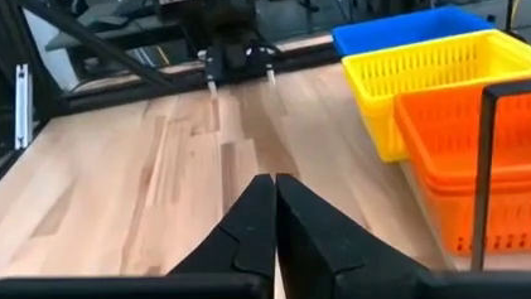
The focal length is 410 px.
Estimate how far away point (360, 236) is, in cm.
7.0
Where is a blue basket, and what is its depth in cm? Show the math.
Position in the image: (424, 25)
Edge pixels: (335, 42), (476, 15)
Apparent span = √((476 - 335)² + (42 - 15)²) = 144 px
True span ≈ 16.2 cm
Depth = focal length · true span / apparent span = 410 · 16.2 / 144 = 46.1 cm
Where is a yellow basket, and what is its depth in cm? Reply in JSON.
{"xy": [479, 57], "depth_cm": 42.4}
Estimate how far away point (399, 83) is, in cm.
43.6
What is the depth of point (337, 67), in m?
0.724
